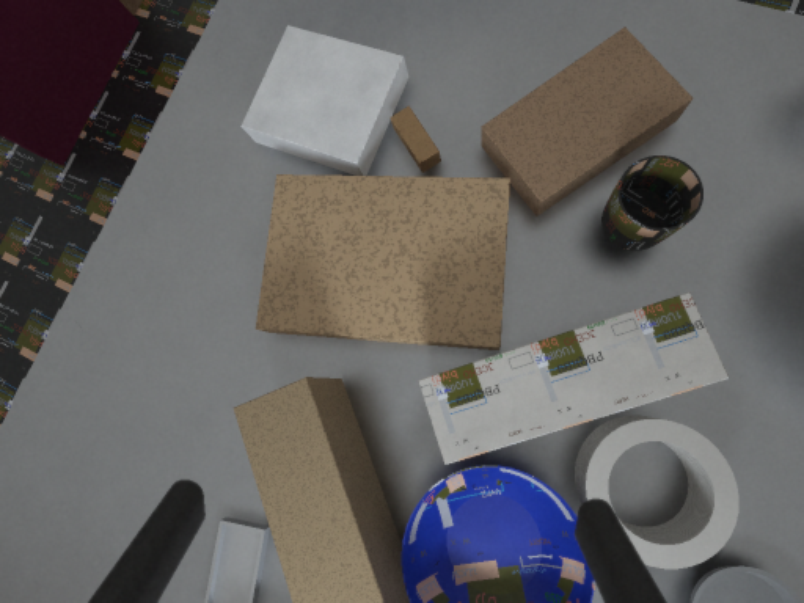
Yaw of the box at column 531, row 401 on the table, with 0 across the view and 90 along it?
Approximately 18 degrees
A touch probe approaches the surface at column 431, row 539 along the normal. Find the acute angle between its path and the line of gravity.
Approximately 48 degrees
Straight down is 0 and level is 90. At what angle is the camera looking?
Approximately 14 degrees
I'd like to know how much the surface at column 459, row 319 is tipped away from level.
Approximately 0 degrees
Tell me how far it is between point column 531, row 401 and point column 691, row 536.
Approximately 16 cm
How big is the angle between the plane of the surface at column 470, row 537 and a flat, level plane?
Approximately 0 degrees
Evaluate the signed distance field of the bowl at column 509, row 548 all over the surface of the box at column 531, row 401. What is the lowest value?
Approximately 1 cm
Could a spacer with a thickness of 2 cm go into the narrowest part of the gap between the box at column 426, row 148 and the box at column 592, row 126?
Yes
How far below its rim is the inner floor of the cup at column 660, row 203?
Approximately 6 cm
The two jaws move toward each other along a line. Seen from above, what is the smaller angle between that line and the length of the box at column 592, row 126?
Approximately 36 degrees
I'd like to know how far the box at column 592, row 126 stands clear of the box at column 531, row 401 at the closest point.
Approximately 12 cm
